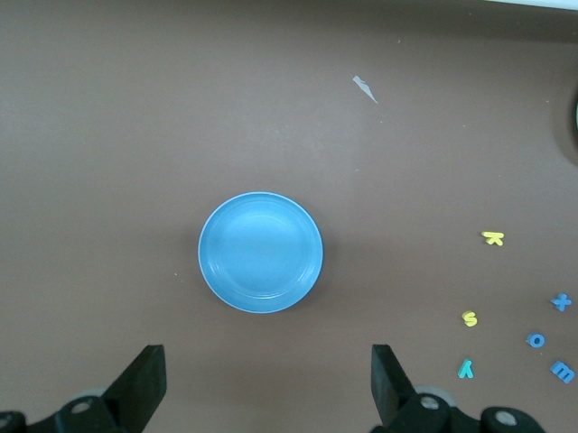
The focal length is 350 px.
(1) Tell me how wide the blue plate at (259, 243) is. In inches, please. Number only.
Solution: 7.8
